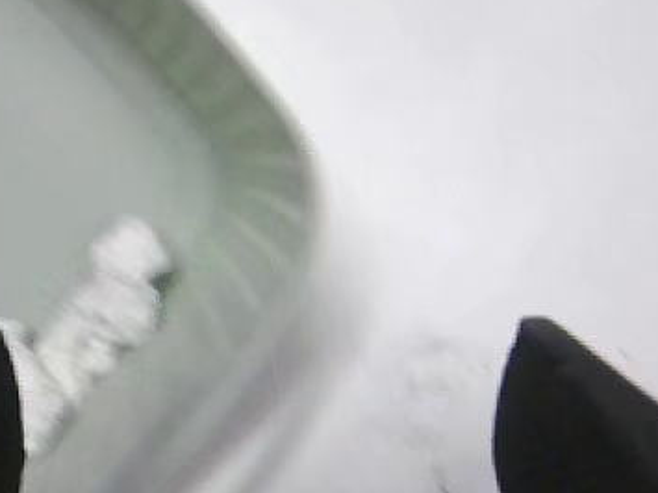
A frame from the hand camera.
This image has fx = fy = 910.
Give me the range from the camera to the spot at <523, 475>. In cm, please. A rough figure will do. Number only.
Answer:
11
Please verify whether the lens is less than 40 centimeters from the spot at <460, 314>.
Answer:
Yes.
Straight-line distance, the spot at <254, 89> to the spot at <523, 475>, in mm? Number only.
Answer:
185
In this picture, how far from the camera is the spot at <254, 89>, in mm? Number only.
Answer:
277
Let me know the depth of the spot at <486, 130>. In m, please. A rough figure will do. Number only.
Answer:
0.29
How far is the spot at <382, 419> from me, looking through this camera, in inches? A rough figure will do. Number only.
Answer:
11
